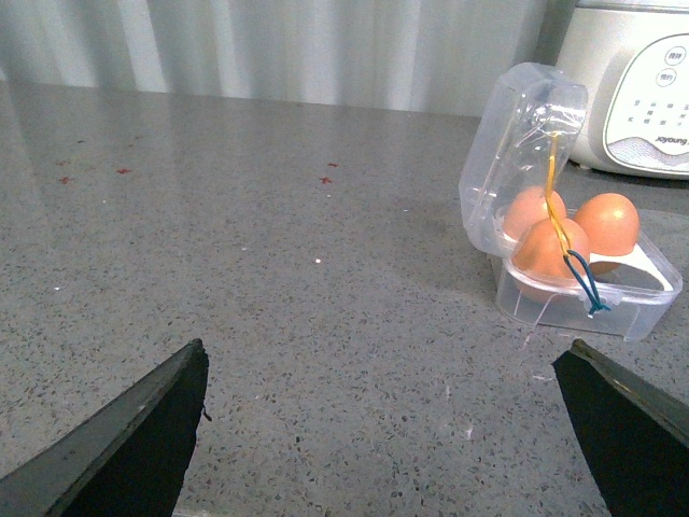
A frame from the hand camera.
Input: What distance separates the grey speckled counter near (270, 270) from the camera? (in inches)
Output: Around 12.0 in.
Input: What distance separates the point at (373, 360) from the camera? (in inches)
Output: Around 9.3 in.
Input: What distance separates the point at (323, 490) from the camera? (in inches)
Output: Around 6.8 in.
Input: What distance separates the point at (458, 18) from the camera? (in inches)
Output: Around 26.2 in.
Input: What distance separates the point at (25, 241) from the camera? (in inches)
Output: Around 12.6 in.
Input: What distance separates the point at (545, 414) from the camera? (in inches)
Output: Around 8.3 in.
